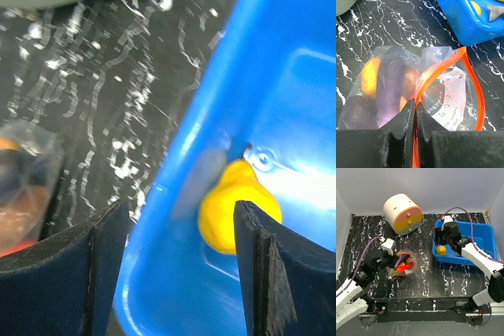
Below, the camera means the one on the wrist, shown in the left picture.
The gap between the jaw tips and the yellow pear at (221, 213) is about 9.2 cm.
